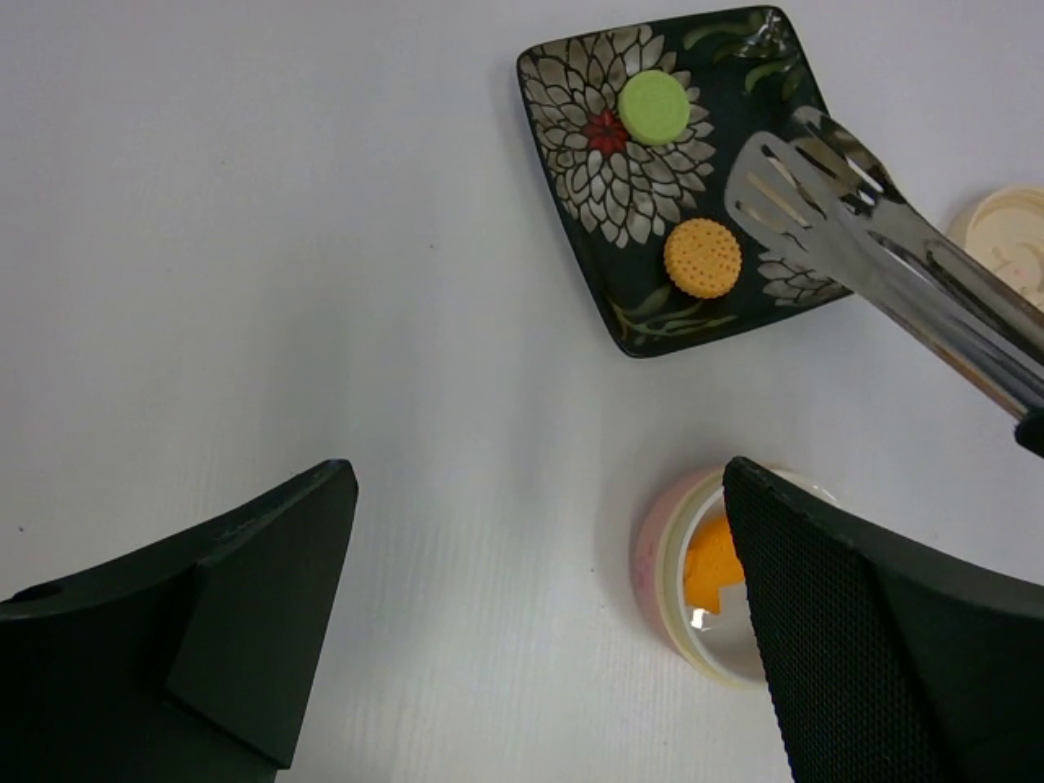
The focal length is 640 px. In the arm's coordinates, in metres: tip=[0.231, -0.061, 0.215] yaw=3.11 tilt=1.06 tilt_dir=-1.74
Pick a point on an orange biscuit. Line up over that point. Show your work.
Orange biscuit: pixel (702, 253)
Spot straight below the gripper: (452, 491)
Gap right in the picture ≈ 0.139 m
Gap up in the picture ≈ 0.137 m
Picture right, in the arm's axes = (cos(yaw), sin(yaw)) = (cos(3.11), sin(3.11)) = (-1.000, 0.032)
Picture up, in the arm's axes = (-sin(yaw), cos(yaw)) = (-0.032, -1.000)
Move = gap right * picture right + gap up * picture up = 0.139 * (-1.000, 0.032) + 0.137 * (-0.032, -1.000) = (-0.143, -0.133) m
New position = tip + move = (0.231, -0.061) + (-0.143, -0.133) = (0.088, -0.194) m
Distance to move = sqrt((-0.143)^2 + (-0.133)^2) = 0.195 m
Lined up before moving (within 0.02 m)? 0.195 >= 0.02, so no
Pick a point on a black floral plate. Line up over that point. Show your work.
Black floral plate: pixel (625, 191)
Spot straight below the gripper: (452, 491)
Gap right in the picture ≈ 0.097 m
Gap up in the picture ≈ 0.177 m
Picture right, in the arm's axes = (cos(yaw), sin(yaw)) = (cos(3.11), sin(3.11)) = (-1.000, 0.032)
Picture up, in the arm's axes = (-sin(yaw), cos(yaw)) = (-0.032, -1.000)
Move = gap right * picture right + gap up * picture up = 0.097 * (-1.000, 0.032) + 0.177 * (-0.032, -1.000) = (-0.103, -0.174) m
New position = tip + move = (0.231, -0.061) + (-0.103, -0.174) = (0.128, -0.235) m
Distance to move = sqrt((-0.103)^2 + (-0.174)^2) = 0.202 m
Lined up before moving (within 0.02 m)? 0.202 >= 0.02, so no
